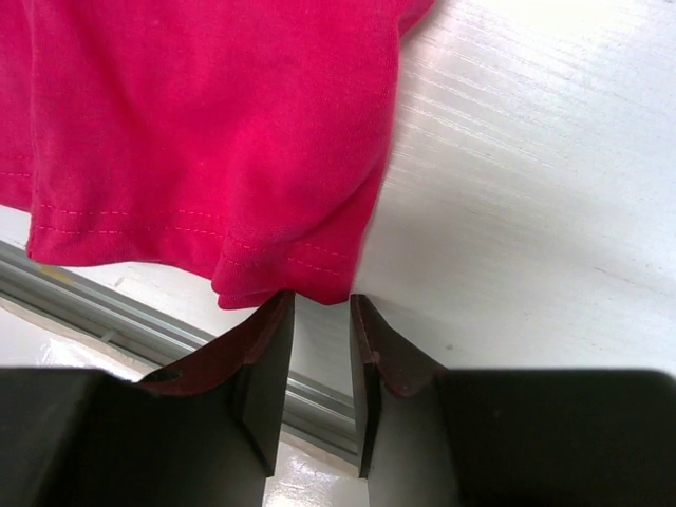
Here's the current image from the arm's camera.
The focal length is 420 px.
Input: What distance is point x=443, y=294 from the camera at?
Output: roughly 0.142 m
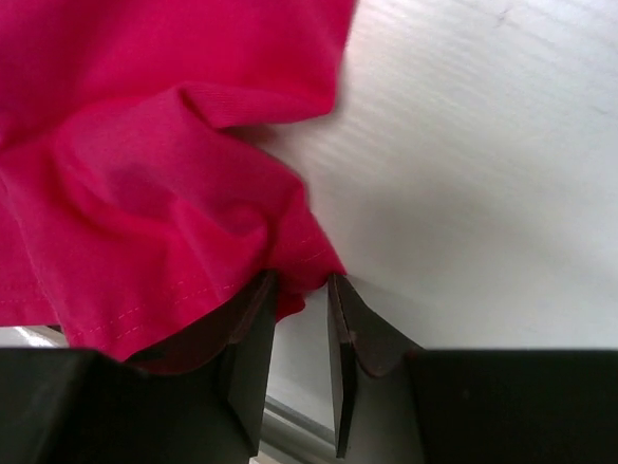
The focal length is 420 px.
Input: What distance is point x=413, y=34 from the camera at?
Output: roughly 0.114 m
